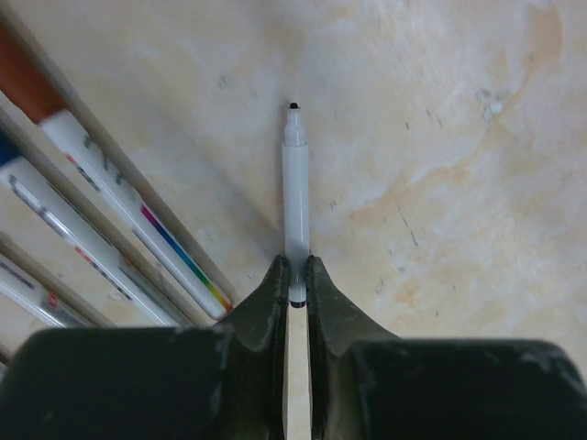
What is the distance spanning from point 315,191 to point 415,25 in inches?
2.55

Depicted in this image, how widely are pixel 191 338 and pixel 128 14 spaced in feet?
0.357

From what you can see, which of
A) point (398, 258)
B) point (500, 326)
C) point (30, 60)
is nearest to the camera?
point (30, 60)

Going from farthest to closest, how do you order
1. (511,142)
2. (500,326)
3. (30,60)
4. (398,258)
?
(500,326) → (398,258) → (511,142) → (30,60)

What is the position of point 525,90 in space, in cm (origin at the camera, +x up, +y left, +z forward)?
(4.7, -8.2, 12.8)

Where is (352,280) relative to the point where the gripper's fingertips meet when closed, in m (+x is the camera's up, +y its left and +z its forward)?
(-0.008, -0.023, 0.011)

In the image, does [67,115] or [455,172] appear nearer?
[67,115]

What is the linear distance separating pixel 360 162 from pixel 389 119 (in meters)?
0.018

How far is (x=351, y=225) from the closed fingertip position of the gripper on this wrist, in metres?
0.027

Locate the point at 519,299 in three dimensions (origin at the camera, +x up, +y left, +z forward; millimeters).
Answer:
(-39, -110, 177)

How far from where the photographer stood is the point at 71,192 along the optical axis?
0.420 feet

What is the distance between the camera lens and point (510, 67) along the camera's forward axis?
0.404 feet

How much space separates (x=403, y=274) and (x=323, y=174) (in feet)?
0.205

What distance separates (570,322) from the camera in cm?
18.9

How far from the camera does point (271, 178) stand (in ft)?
0.439

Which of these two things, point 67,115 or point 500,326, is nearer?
point 67,115

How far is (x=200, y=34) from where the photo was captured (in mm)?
109

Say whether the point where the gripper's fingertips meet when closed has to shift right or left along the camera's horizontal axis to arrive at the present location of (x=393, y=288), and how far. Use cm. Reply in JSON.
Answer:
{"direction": "right", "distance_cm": 4.3}

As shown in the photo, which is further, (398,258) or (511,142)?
(398,258)

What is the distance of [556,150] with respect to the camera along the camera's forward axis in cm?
14.0

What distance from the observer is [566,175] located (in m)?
0.146

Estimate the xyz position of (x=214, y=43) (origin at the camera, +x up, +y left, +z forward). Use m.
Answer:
(0.055, 0.026, 0.111)

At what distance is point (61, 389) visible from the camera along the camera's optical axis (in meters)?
0.031

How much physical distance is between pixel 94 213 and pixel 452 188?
13.9 centimetres

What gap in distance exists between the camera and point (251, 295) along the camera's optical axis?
4.02 inches

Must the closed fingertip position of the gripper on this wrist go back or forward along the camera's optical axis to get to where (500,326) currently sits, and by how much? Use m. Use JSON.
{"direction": "forward", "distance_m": 0.036}
